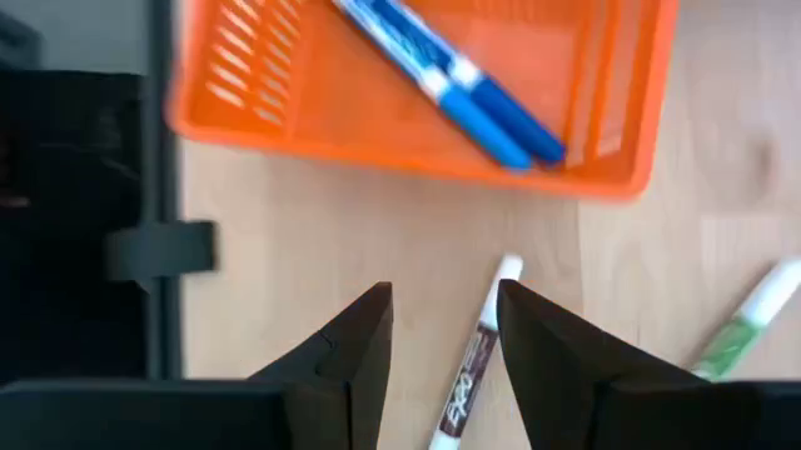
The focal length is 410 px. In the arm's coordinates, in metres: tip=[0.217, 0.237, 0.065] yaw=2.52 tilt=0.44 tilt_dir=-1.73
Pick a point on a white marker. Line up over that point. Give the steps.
White marker: at (474, 368)
Going straight down, the gripper lands at: (458, 274)
Offset right in the image ≈ 0.007 m
Offset up in the image ≈ -0.038 m
Image right, in the arm's axes = (cos(yaw), sin(yaw)) = (cos(2.52), sin(2.52)) = (-0.813, 0.582)
Image up, in the arm's axes = (-sin(yaw), cos(yaw)) = (-0.582, -0.813)
Move = offset right * image right + offset up * image up = 0.007 * (-0.813, 0.582) + (-0.038) * (-0.582, -0.813) = (0.016, 0.035) m
New position = tip + move = (0.217, 0.237) + (0.016, 0.035) = (0.233, 0.272) m
Distance to move = sqrt(0.016^2 + 0.035^2) = 0.038 m
Lined up already (within 0.02 m)? 0.038 >= 0.02, so no
